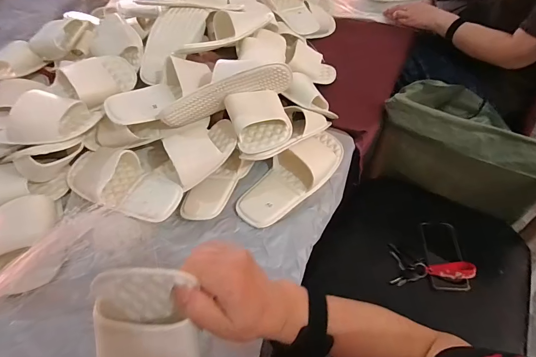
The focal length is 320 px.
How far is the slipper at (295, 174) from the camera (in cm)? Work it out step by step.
Edge pixels: (240, 218), (337, 140)
Real size across the line of sight ~ 23.0 cm
Apparent size = sqrt((337 - 240)**2 + (218 - 140)**2) = 124 px
Distance = focal length * real size / apparent size = 320 * 23.0 / 124 = 59.4 cm
